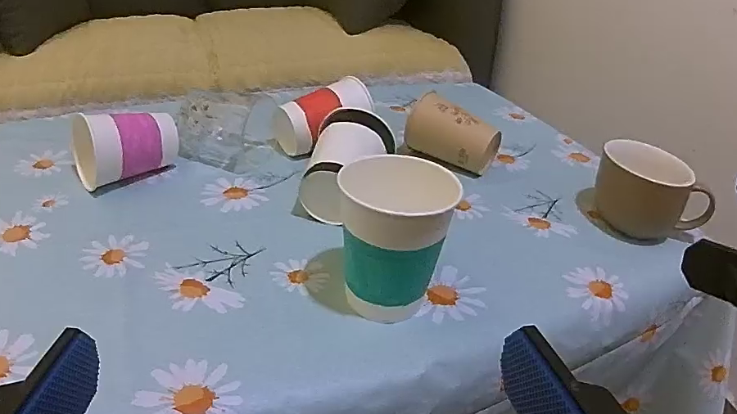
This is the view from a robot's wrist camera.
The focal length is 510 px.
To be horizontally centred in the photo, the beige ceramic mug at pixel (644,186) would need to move left.
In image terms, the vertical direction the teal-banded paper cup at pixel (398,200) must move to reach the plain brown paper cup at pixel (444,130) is up.
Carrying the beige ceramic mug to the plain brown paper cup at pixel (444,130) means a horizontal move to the left in the frame.
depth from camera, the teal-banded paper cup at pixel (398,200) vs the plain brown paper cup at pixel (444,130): closer
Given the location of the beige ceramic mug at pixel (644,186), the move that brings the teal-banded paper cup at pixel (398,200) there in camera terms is 9.5 in right, 0.4 in up and 3.1 in forward.
